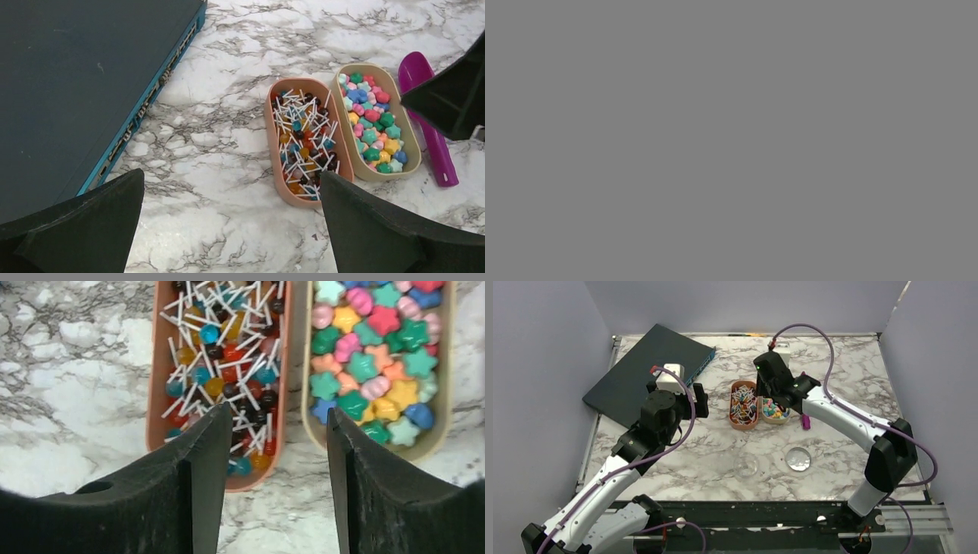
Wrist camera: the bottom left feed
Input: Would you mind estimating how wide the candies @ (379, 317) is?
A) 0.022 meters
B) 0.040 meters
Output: A)
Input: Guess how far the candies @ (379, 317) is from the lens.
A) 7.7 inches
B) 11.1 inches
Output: B)
